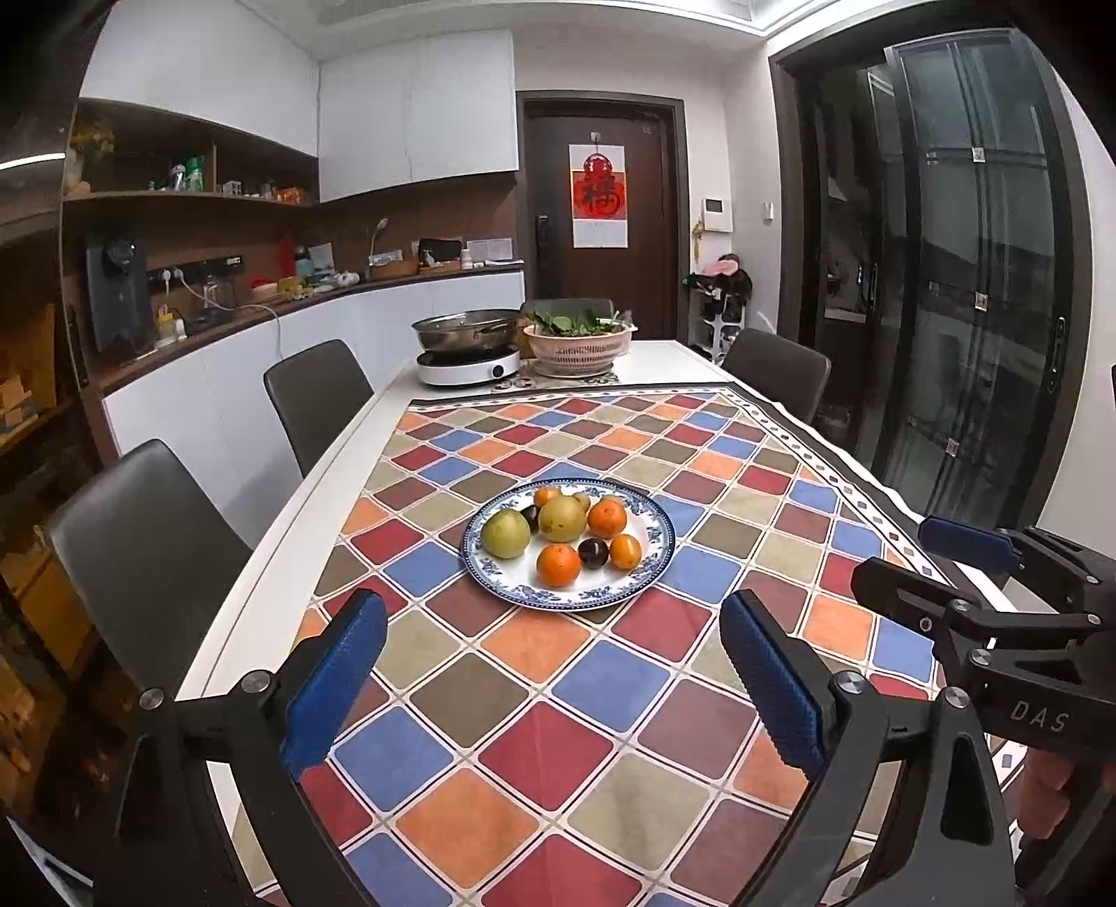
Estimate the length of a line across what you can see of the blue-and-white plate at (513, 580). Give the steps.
Physical span ≈ 21.6 cm
Edges: (462, 545), (674, 545)
Span in pixels = 674 - 462 = 212 px
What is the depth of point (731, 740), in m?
0.237
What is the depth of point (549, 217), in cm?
218.1
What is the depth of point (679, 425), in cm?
70.9
